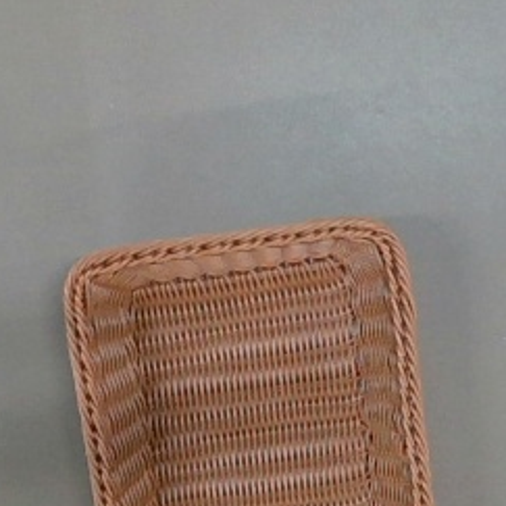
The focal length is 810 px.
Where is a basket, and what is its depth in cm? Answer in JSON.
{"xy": [246, 382], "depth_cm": 62.2}
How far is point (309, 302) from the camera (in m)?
0.615
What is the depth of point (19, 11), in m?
0.597
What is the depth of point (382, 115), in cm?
60.4
